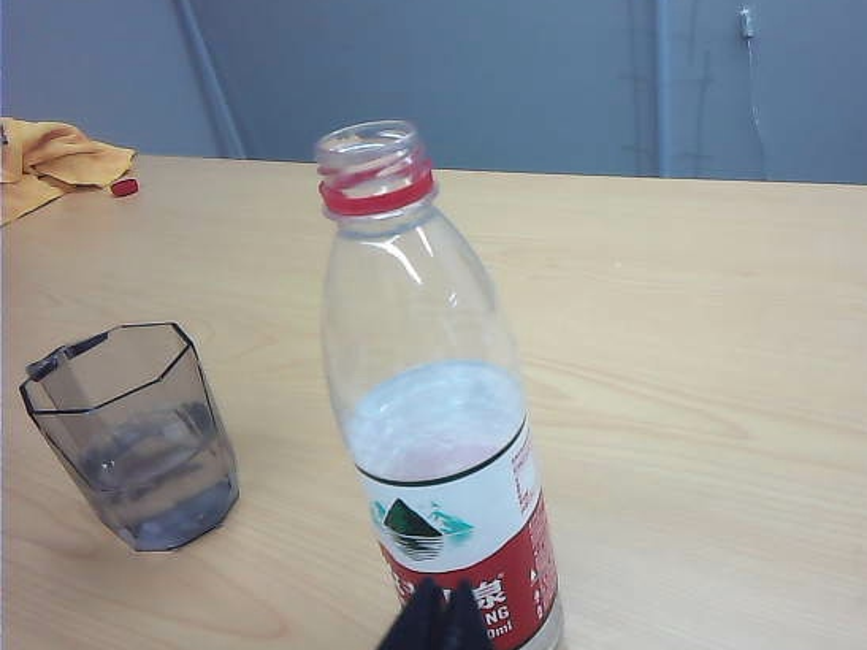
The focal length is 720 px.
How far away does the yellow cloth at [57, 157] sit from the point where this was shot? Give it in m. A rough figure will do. I'd estimate 0.99 m.
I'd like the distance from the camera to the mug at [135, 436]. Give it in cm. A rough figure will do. The camera is 35 cm from the mug at [135, 436].
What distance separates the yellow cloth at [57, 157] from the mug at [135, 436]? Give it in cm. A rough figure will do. That's roughly 84 cm.
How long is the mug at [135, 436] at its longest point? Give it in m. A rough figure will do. around 0.12 m
